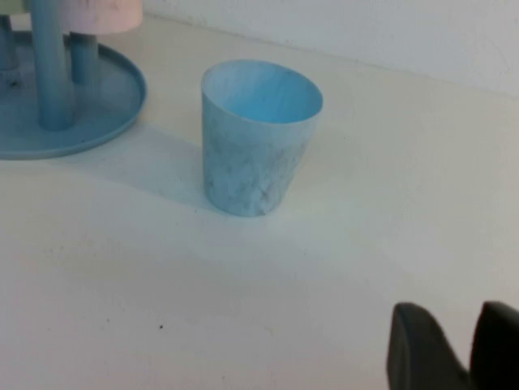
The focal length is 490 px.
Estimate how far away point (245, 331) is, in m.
0.288
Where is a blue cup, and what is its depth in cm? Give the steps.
Position in the image: (262, 107)
Endpoints: (262, 61), (262, 214)
Size in pixels = 214 - 61 = 153 px
Actual size ≈ 10.9 cm
Distance from the camera = focal length × actual size / size in pixels = 490 × 10.9 / 153 = 34.9 cm
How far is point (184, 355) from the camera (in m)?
0.270
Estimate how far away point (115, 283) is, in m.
0.294
